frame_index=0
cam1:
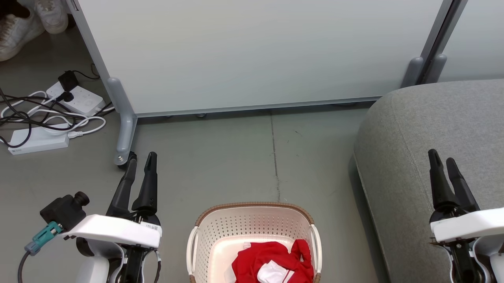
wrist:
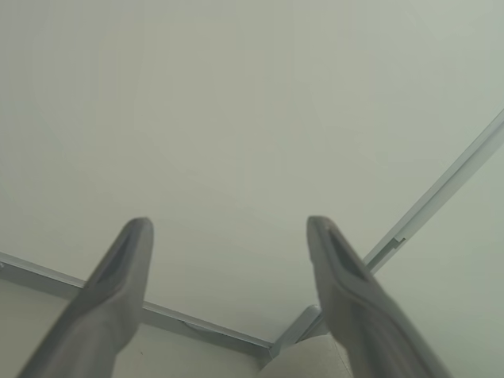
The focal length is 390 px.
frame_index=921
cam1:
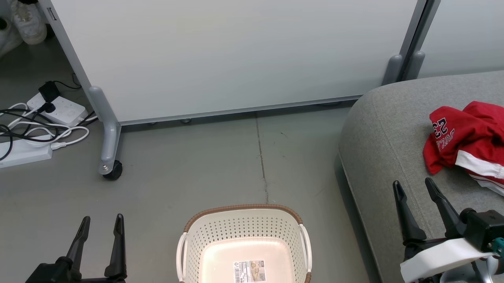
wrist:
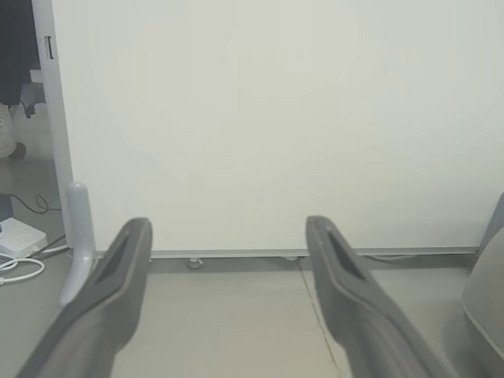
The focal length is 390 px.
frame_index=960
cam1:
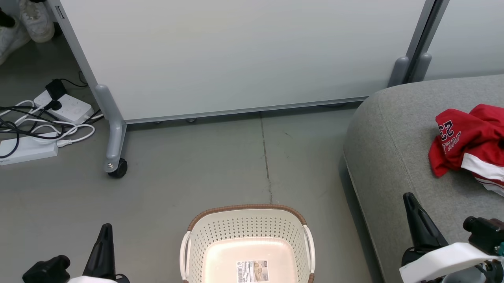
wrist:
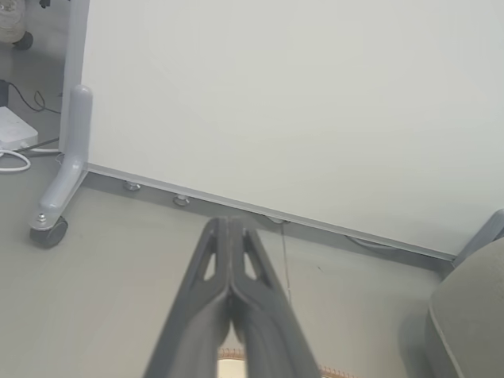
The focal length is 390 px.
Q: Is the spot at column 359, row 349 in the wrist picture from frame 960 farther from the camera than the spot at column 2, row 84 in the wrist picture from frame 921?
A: no
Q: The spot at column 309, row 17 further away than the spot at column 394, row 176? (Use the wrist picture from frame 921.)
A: no
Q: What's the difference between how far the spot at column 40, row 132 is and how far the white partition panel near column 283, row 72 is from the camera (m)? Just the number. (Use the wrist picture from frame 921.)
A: 0.879
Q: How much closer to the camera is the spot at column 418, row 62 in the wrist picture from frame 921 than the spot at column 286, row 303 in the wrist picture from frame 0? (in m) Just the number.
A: 0.245
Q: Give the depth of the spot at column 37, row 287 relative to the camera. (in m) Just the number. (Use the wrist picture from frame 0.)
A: 0.793
